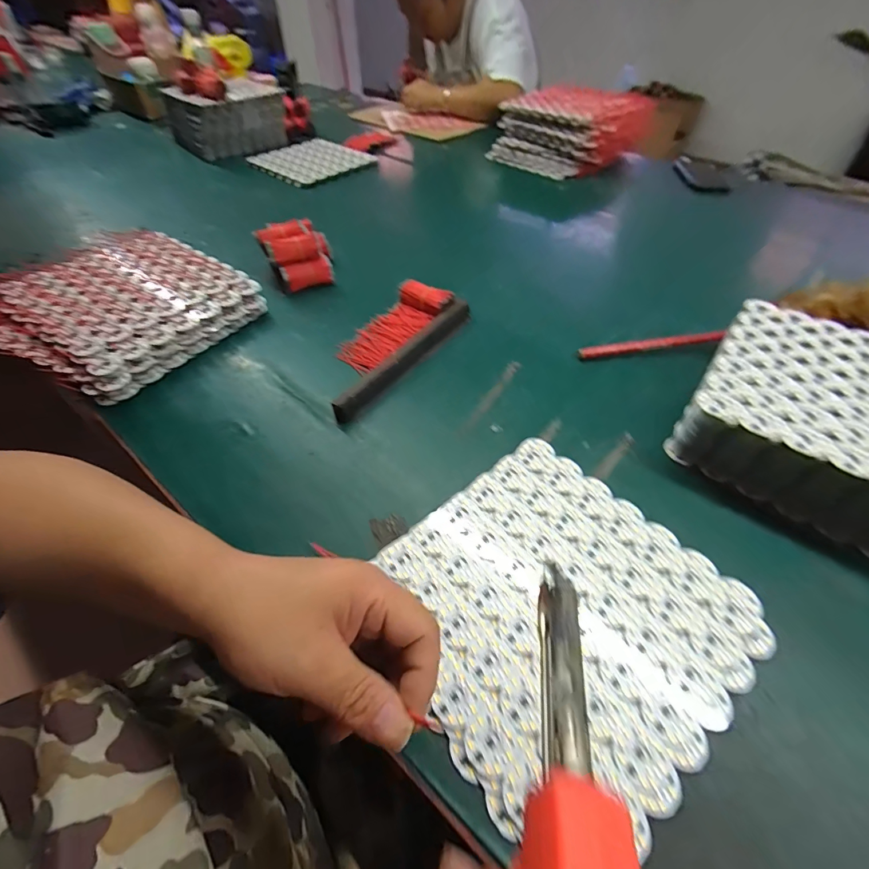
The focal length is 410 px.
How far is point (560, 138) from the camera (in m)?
0.874
